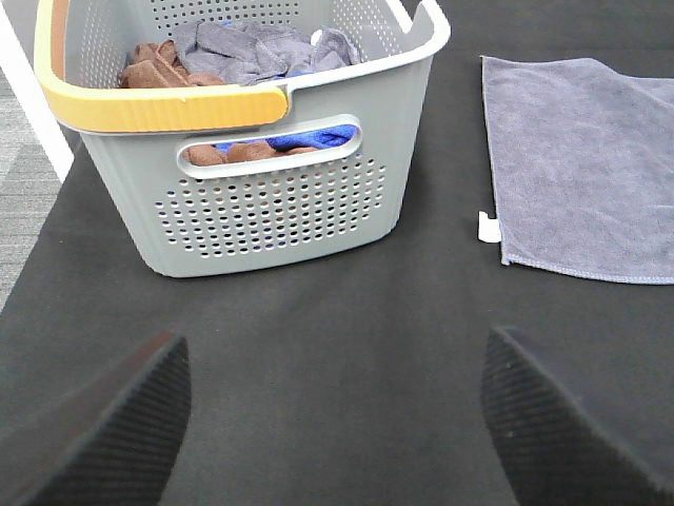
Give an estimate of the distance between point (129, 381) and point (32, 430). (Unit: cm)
1.7cm.
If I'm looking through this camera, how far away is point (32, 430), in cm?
7.7cm.
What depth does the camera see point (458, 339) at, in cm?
40.7cm.
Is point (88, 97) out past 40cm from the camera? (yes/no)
No.
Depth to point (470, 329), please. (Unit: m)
0.413m.
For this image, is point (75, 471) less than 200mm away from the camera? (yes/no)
Yes.
